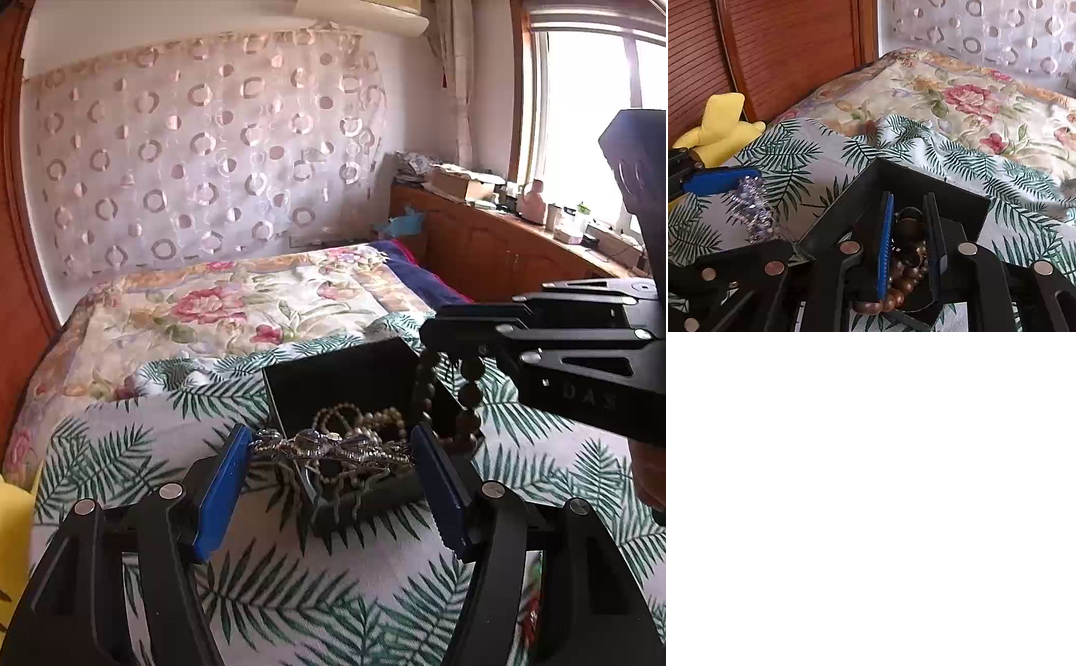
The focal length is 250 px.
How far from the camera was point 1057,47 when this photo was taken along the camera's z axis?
1.25 metres

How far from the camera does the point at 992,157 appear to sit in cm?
67.2

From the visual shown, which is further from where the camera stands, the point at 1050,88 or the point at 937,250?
the point at 1050,88

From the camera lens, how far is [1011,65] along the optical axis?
62.15 inches

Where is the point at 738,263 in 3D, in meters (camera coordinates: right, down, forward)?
(-0.065, 0.048, 0.100)

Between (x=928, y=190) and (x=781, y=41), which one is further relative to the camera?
(x=781, y=41)

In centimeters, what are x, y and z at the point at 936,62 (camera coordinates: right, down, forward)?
(33.2, -54.5, 119.4)

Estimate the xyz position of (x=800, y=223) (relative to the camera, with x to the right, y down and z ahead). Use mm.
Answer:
(-85, 68, 277)

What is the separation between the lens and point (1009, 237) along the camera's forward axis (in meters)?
0.23

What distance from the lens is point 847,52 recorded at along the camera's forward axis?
1.19 metres

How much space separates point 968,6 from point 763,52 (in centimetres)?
154.0

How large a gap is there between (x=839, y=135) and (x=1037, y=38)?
1775mm

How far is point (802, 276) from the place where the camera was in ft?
0.25

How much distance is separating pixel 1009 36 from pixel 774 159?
6.069 feet

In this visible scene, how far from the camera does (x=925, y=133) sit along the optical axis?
717 millimetres

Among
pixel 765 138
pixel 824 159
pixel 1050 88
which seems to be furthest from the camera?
pixel 1050 88

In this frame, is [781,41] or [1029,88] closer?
[781,41]

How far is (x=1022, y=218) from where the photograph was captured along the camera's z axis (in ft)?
0.79

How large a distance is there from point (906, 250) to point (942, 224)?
0.03m

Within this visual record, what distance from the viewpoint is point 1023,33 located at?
136.0 centimetres

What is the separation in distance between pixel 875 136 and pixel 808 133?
1.176 ft

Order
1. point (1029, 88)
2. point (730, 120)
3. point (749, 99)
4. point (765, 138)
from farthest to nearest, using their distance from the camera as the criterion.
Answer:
point (1029, 88)
point (749, 99)
point (730, 120)
point (765, 138)

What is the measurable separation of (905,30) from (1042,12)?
1.18 m
